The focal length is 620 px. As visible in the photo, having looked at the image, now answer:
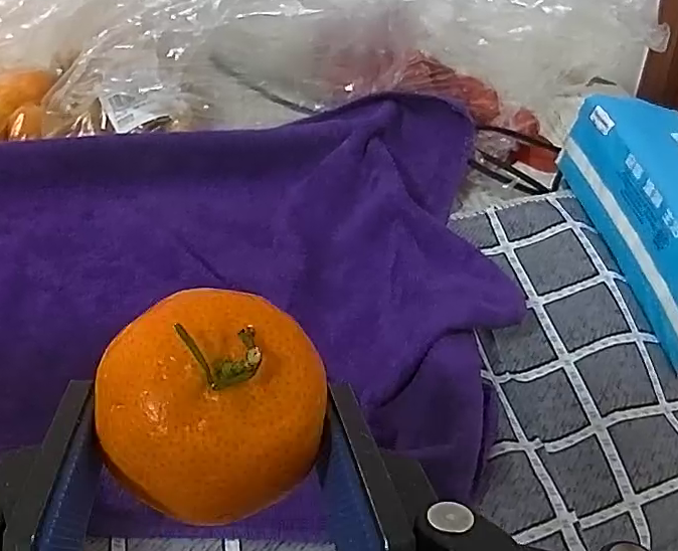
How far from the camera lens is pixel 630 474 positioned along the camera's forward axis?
0.759ft

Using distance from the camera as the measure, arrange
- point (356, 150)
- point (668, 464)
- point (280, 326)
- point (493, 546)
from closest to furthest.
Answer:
1. point (493, 546)
2. point (280, 326)
3. point (668, 464)
4. point (356, 150)

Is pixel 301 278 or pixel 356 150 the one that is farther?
pixel 356 150

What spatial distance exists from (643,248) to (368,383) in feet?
0.530

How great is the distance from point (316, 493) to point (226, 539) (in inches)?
1.59

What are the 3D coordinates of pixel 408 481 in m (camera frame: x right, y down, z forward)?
(0.012, 0.031, 0.092)

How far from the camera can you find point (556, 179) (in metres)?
0.385

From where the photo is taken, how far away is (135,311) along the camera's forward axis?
0.914 ft

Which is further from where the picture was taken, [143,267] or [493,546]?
[143,267]

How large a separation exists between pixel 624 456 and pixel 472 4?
0.322m

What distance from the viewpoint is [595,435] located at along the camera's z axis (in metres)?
0.248

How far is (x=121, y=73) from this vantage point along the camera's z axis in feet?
1.114

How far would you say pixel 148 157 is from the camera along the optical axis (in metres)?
0.330

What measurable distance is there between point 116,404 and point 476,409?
0.158 m

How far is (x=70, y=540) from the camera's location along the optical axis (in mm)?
80

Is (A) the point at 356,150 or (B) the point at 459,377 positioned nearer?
(B) the point at 459,377

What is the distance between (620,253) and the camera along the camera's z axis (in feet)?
1.028

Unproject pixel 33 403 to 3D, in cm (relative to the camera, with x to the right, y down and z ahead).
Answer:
(-12.7, 5.7, 23.7)

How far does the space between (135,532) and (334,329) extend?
126 mm

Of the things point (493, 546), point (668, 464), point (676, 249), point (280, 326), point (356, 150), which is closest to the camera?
point (493, 546)

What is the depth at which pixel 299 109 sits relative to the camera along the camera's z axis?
375mm

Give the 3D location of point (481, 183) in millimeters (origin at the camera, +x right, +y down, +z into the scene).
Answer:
(88, -54, 370)

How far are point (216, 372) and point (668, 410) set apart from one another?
244mm
